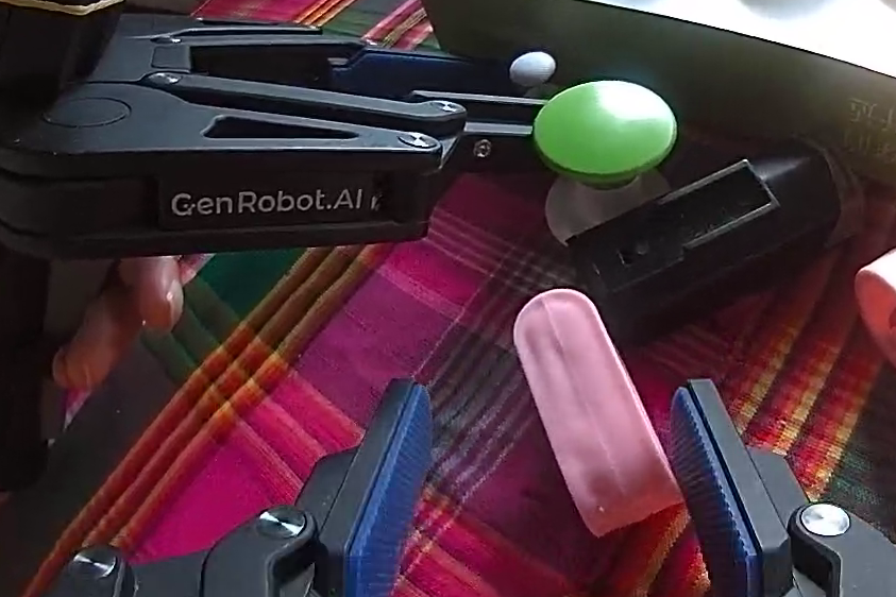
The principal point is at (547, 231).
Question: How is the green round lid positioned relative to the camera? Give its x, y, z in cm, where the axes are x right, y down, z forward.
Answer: 1.4, -2.3, 14.6

